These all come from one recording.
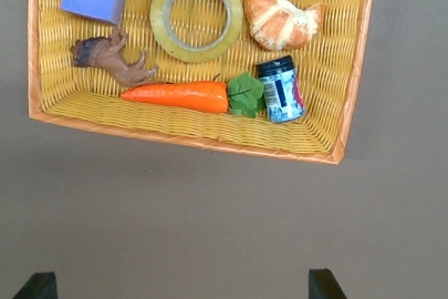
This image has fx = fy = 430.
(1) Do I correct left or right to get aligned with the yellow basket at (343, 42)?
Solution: right
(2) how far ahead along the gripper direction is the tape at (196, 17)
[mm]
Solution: Around 410mm to go.
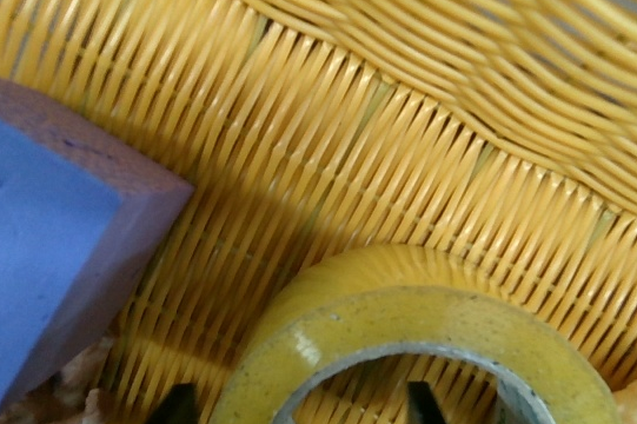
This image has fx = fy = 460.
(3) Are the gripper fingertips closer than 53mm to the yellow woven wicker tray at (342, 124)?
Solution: No
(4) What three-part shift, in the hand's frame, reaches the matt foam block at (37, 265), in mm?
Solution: Shift 55mm to the left, 59mm up and 58mm back.
